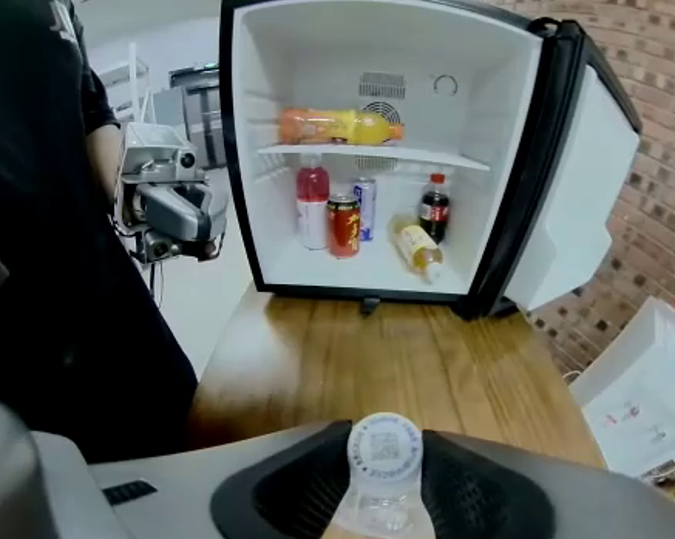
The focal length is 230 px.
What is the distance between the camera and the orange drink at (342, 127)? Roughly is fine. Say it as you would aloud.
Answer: three hundred ninety millimetres
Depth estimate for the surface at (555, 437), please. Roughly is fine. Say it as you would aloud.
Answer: one hundred eighty-one millimetres
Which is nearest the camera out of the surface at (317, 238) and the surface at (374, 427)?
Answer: the surface at (374, 427)
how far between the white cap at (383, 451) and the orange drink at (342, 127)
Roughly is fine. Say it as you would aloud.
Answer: four hundred forty-nine millimetres
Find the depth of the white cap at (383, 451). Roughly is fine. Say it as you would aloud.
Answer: seventy-eight millimetres
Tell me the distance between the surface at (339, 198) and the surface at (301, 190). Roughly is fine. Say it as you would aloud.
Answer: seventy-three millimetres
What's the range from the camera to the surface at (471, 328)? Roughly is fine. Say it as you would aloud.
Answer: three hundred eighty millimetres
